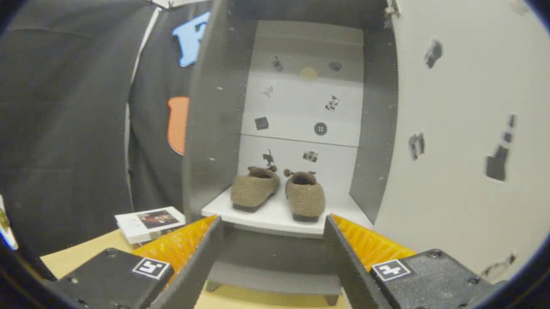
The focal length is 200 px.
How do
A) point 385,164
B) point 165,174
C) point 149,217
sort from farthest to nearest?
point 165,174, point 149,217, point 385,164

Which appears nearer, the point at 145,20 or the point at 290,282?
the point at 290,282

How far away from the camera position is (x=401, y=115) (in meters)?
0.289

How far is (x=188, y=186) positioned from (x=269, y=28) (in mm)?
590

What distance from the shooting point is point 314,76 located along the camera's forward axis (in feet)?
1.836

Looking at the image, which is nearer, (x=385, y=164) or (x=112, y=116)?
(x=385, y=164)

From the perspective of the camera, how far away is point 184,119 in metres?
0.835

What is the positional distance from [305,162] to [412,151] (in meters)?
0.370

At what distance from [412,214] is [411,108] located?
0.583ft

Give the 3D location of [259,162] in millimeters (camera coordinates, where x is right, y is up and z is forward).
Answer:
(-46, -27, 615)

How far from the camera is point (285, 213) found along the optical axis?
1.313 feet

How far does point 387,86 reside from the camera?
349 mm

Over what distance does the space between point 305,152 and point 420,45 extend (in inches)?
17.87

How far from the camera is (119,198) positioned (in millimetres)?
833

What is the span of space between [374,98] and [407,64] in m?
0.191

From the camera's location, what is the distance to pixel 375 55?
414 mm

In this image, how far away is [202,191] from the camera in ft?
1.252

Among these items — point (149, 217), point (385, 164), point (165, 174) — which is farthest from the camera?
point (165, 174)

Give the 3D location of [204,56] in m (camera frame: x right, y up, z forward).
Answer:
(-0.122, 0.193, 0.299)

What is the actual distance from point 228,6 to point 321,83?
0.365 m

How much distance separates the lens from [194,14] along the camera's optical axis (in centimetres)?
74.5

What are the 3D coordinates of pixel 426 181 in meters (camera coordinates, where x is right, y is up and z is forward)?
(0.189, -0.043, 0.201)

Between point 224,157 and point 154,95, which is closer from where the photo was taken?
point 224,157
